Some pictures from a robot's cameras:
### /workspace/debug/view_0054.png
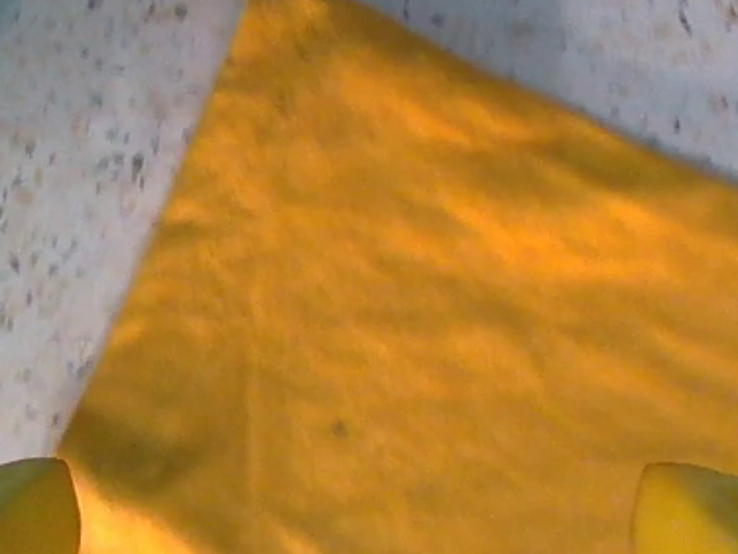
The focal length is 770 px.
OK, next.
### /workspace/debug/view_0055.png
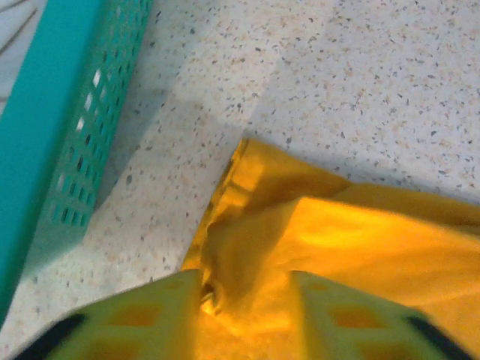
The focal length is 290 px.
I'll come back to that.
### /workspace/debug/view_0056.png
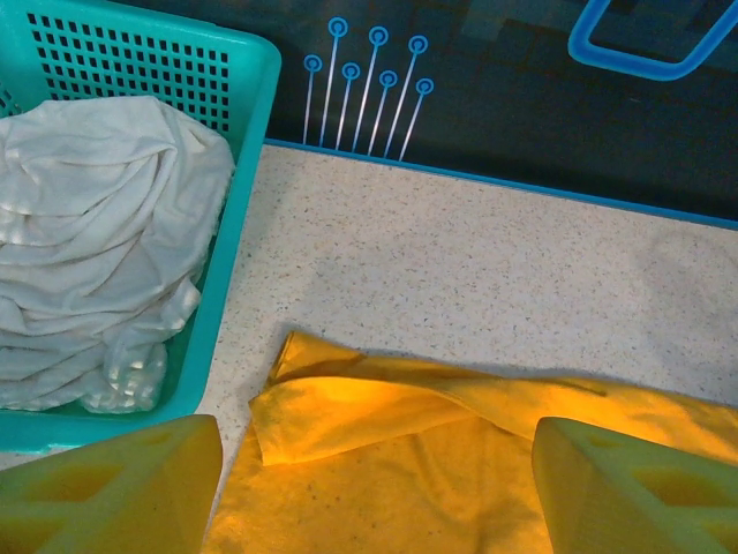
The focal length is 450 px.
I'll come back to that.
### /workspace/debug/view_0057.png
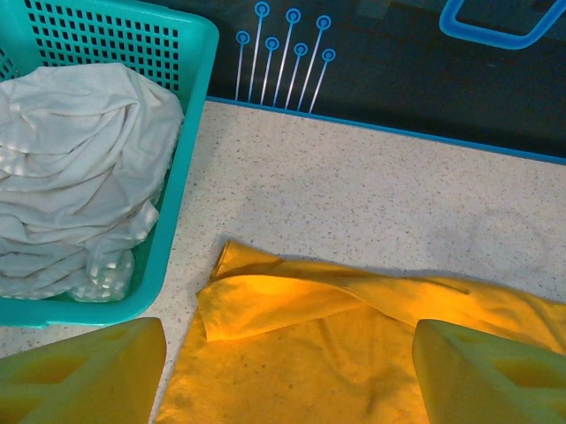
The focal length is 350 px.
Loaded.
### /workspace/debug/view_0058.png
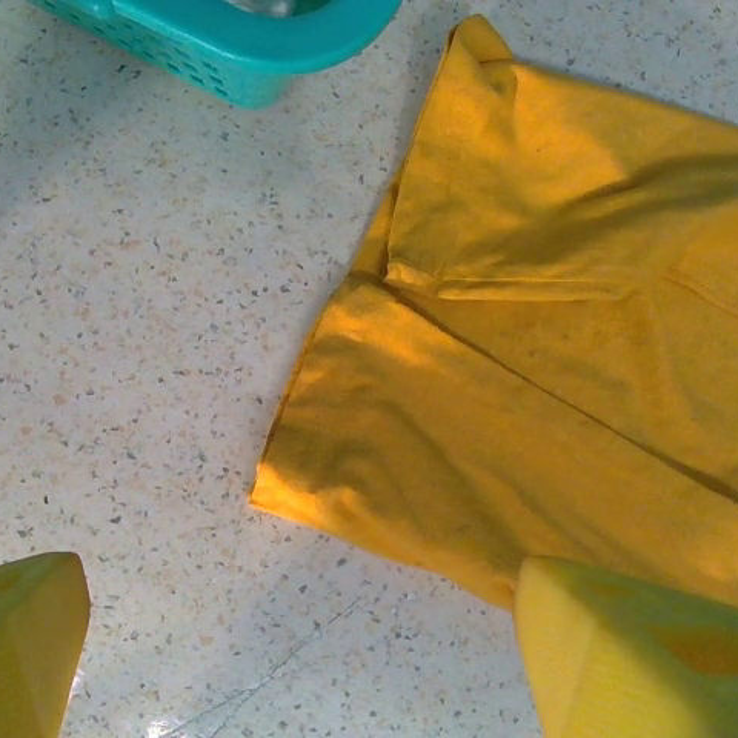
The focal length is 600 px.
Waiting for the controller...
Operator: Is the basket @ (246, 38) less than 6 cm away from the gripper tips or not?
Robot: No
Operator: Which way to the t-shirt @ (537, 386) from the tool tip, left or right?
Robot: Right
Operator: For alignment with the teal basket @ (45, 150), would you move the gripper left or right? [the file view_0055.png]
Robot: Left
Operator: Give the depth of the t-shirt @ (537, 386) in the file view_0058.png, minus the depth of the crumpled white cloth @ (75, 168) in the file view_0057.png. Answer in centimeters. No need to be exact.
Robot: -9 cm
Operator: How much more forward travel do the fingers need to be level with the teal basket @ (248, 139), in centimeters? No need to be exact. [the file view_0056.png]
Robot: ~27 cm
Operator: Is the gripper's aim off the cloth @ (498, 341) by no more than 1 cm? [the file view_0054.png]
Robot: No
